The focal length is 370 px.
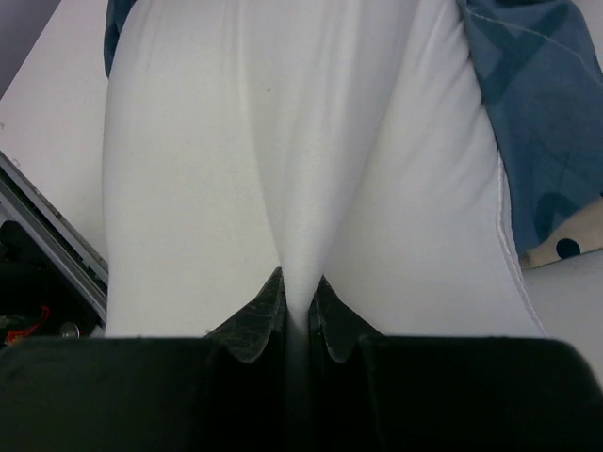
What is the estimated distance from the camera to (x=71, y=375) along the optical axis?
0.104 ft

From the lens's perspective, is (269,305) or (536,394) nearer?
(536,394)

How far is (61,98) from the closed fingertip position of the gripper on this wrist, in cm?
45.9

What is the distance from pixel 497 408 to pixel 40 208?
54.4 centimetres

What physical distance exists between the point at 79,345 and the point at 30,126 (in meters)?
0.556

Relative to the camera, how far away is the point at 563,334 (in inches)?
10.65

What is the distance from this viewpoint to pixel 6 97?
1.585 feet

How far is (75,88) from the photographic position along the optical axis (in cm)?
44.8

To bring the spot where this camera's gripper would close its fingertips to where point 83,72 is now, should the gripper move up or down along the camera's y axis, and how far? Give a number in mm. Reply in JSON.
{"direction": "up", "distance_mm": 207}

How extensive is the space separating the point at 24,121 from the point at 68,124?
0.074m

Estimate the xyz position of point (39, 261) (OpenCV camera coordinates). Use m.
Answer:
(-0.311, 0.041, 0.433)

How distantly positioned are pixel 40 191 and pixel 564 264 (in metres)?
0.555

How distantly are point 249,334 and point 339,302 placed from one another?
0.032 meters

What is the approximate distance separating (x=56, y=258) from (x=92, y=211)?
0.238 feet

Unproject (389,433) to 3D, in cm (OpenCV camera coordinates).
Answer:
(0.7, 1.6, 2.9)

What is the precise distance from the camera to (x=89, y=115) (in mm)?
439

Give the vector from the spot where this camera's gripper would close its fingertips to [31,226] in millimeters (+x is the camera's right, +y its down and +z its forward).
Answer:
(-326, -19, 295)

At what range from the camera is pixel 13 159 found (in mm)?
468

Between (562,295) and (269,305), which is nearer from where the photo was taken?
(269,305)

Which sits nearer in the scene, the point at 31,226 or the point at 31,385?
the point at 31,385

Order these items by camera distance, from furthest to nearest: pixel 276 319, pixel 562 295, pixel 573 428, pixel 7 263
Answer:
pixel 7 263 > pixel 562 295 > pixel 276 319 > pixel 573 428

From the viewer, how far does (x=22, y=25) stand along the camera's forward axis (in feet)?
1.618

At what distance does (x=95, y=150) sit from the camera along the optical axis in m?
0.431

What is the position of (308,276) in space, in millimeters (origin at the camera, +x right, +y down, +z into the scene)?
(3, 19, 140)

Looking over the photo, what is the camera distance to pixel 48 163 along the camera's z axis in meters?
0.450

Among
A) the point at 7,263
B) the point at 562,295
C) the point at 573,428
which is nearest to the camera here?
the point at 573,428

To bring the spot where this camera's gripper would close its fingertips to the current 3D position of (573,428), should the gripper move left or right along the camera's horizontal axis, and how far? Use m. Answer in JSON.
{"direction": "right", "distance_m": 0.024}
